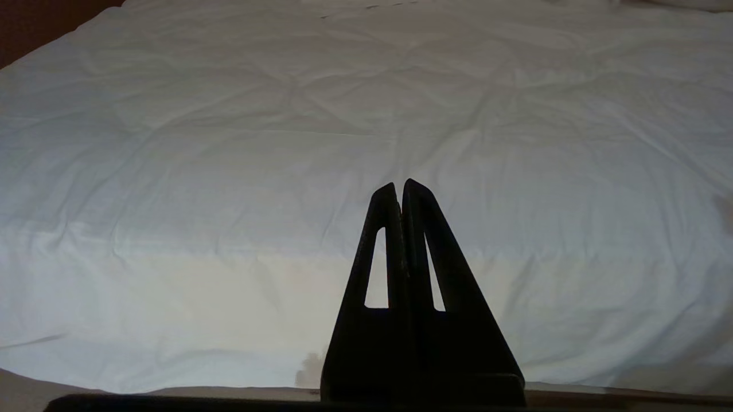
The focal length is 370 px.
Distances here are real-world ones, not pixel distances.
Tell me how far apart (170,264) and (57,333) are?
0.228 m

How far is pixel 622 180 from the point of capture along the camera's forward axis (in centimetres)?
36.6

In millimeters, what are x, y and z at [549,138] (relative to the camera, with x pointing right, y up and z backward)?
(203, 75, -410)

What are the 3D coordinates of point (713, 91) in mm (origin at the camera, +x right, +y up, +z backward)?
(458, 151, -487)

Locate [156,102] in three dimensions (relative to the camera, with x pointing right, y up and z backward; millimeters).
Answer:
(-283, 140, -500)

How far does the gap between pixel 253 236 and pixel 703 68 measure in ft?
2.163

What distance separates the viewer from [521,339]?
0.369 meters

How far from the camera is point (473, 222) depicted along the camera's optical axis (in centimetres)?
34.8

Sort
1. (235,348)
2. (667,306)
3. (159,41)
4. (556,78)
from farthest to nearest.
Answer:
(159,41), (556,78), (235,348), (667,306)

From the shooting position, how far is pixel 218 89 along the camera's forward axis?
52.4cm

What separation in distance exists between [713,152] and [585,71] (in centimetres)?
21.4

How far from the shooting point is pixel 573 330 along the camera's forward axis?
362 mm

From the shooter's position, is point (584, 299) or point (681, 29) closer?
point (584, 299)

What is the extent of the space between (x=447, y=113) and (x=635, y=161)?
0.675 feet

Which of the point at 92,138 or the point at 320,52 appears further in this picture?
the point at 320,52

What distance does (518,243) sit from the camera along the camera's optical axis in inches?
13.37

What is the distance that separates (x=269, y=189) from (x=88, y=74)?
41.7 cm

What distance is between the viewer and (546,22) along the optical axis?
680 millimetres

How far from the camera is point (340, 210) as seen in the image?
358mm

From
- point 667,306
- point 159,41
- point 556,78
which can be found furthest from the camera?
point 159,41

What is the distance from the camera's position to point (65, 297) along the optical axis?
0.413 m

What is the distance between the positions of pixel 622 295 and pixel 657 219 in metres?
0.078

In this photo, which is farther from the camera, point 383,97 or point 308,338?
point 383,97
